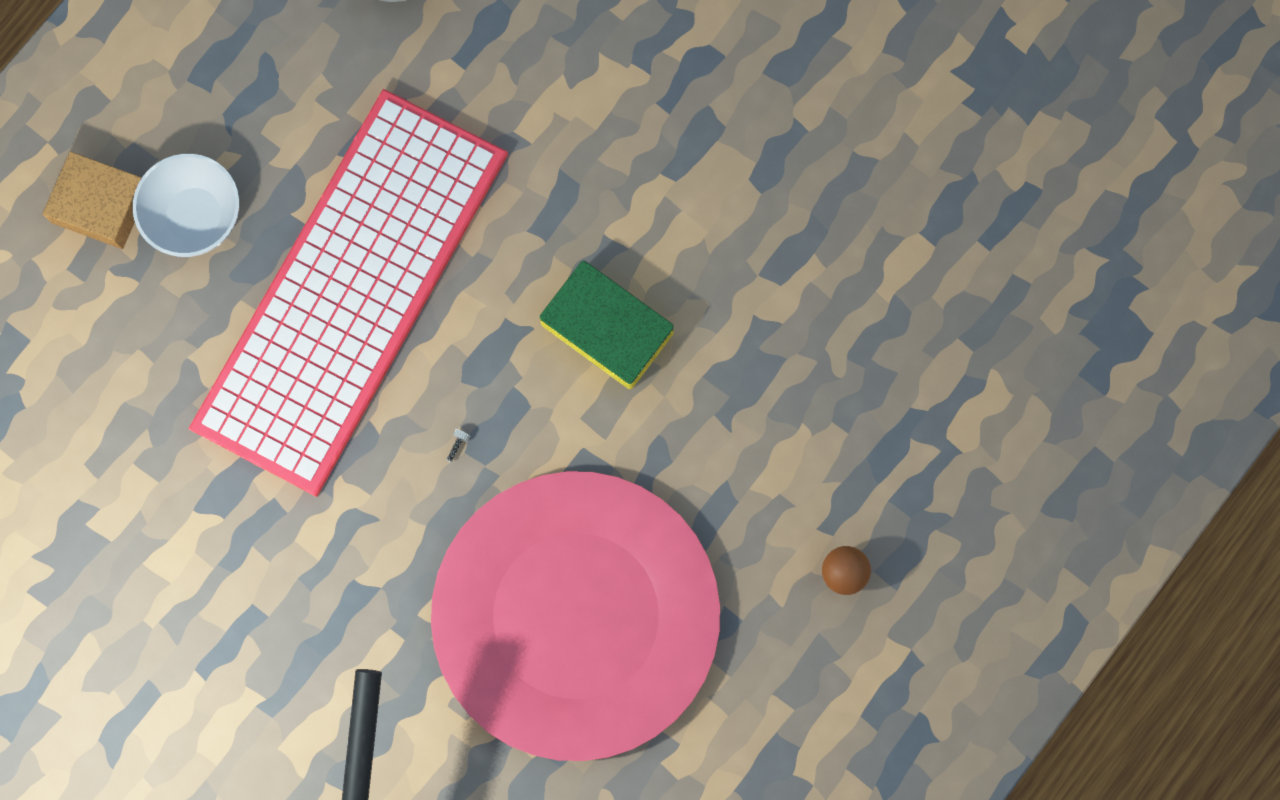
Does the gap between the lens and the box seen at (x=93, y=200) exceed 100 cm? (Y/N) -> Y
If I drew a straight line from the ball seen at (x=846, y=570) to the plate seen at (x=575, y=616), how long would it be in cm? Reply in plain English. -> I get 24 cm.
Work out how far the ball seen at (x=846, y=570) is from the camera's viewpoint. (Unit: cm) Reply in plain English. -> It's 183 cm away.
